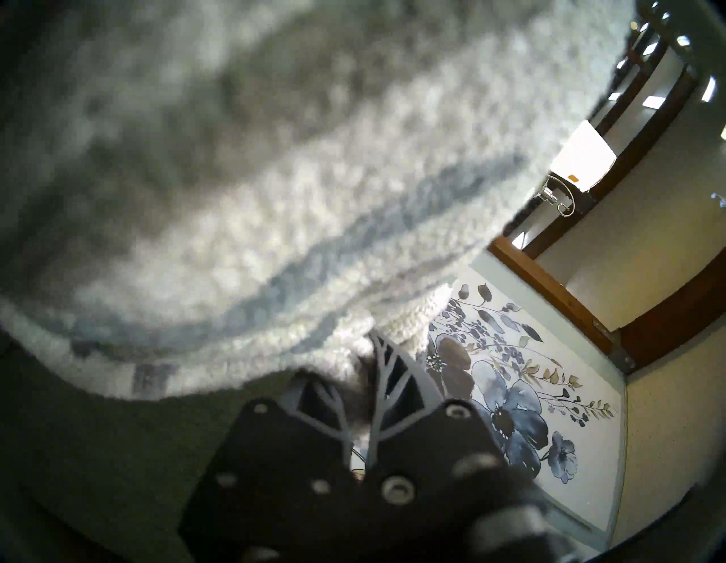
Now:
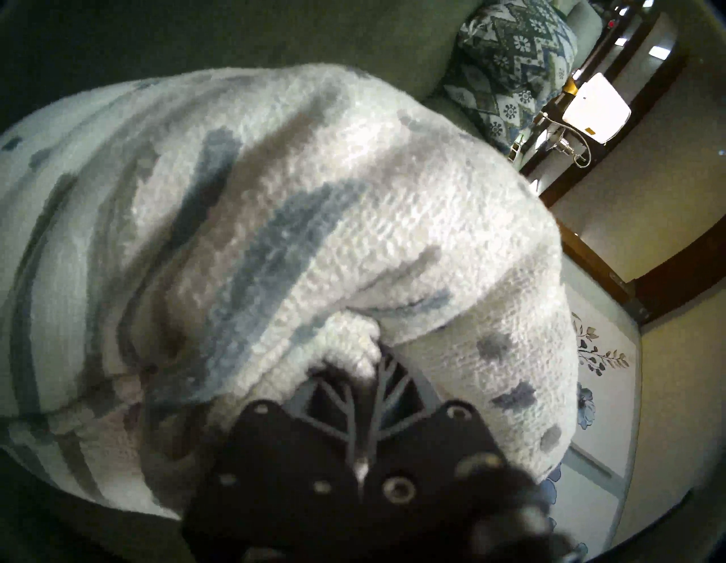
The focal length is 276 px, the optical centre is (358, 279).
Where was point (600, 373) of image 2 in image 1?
[583, 423]
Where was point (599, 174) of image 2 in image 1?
[585, 226]
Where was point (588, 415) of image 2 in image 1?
[569, 468]
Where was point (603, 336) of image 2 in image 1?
[587, 386]
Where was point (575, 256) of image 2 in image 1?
[558, 304]
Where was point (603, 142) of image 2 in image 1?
[586, 190]
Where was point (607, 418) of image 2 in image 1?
[590, 471]
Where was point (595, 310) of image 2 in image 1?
[578, 359]
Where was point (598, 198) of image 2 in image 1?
[584, 249]
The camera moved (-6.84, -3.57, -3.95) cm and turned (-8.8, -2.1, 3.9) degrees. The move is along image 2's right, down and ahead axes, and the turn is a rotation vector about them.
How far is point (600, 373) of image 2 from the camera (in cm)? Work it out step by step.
Match in image 1: (583, 423)
Lens distortion: too large to triangulate
Depth ≈ 116.5 cm
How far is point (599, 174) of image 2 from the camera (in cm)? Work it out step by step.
Match in image 1: (585, 226)
Lens distortion: too large to triangulate
Depth ≈ 342.4 cm
